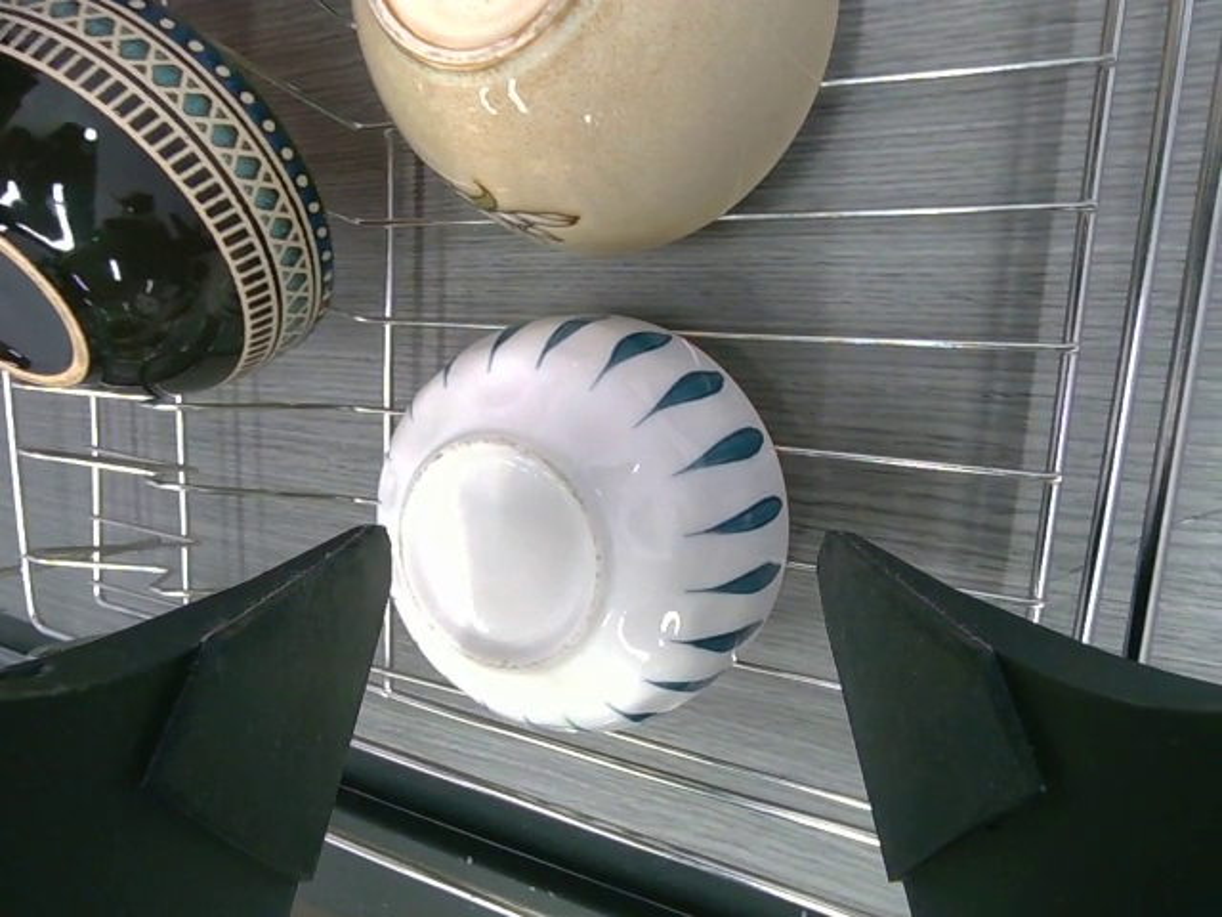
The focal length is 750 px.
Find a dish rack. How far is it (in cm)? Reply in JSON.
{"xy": [898, 392], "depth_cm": 20.3}
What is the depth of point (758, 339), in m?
0.215
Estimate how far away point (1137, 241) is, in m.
0.175
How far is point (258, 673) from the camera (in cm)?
9.5
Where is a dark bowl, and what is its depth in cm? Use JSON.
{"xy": [167, 237], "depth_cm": 17.5}
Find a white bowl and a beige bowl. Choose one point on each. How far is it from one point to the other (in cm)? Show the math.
White bowl: pixel (583, 511), depth ≈ 15.9 cm
Beige bowl: pixel (604, 125), depth ≈ 15.3 cm
Offset in the image plane ≈ 8.0 cm
Depth offset = 15.9 − 15.3 = 0.6 cm
Straight-line distance = √(offset in the image plane² + depth offset²) = √(8.0² + 0.6²) = 8.0 cm
